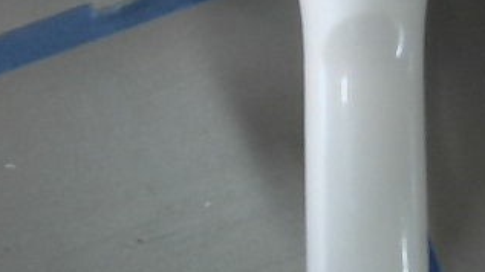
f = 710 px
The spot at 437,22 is 0.0in above the work surface.
